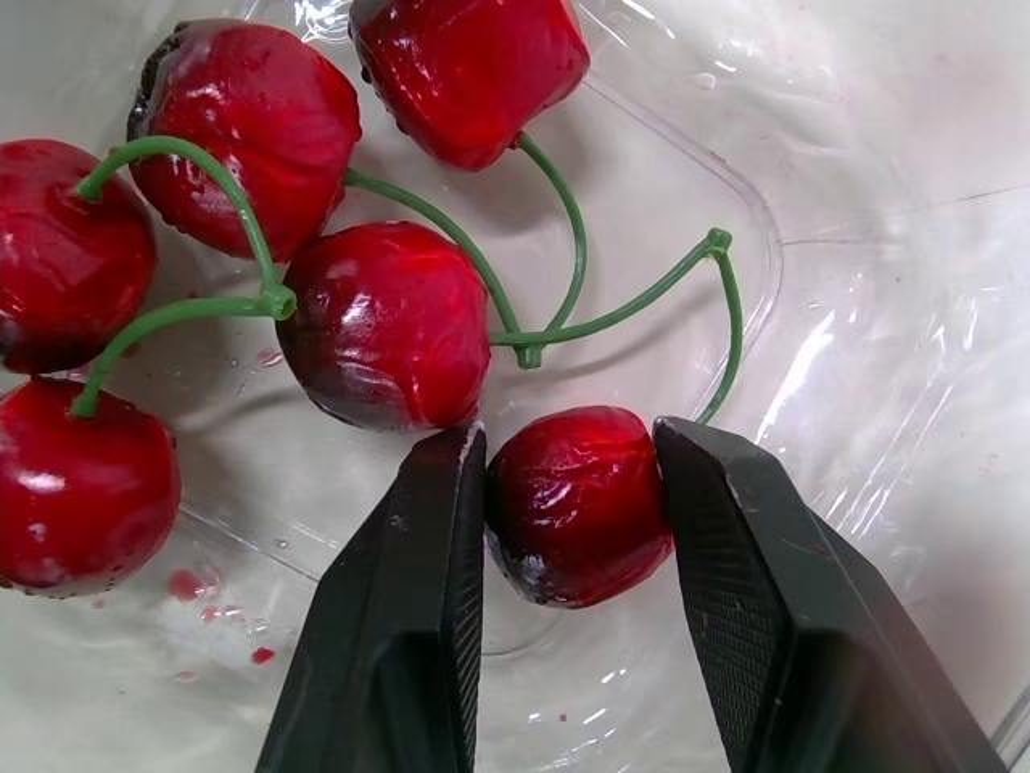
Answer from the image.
Query: The red cherry at (383, 342) and the green stem at (527, 144): distance (cm)? A rough figure will do.
Result: 4 centimeters
Query: How far from the camera would you say the green stem at (527, 144) is (cm)? A rough figure will do.
Result: It's roughly 10 centimeters from the lens.
Query: How wide must the gripper open to fit around the red cherry at (383, 342) (cm)? A rough figure will do.
Result: I'd put it at 3 centimeters.
